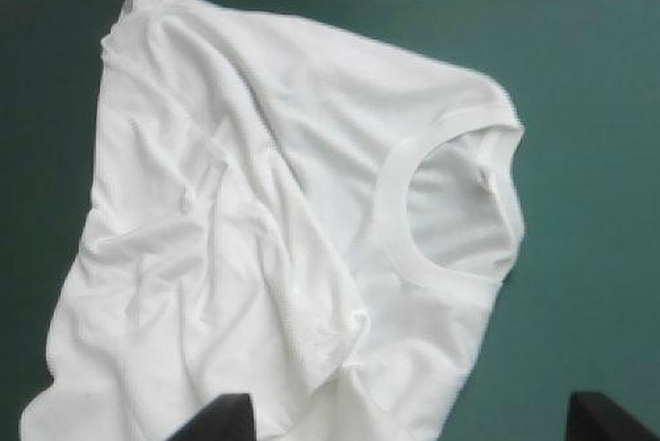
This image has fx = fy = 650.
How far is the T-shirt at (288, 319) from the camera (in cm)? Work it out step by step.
Actual size ~ 28.3 cm
Endpoints: (70, 271), (474, 360)
Size in the image = sqrt((474 - 70)**2 + (360 - 271)**2) = 414 px
Distance from the camera = focal length * actual size / size in the image = 650 * 28.3 / 414 = 44.4 cm
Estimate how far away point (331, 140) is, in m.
0.497
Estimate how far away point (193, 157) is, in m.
0.495
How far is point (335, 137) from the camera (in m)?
0.498
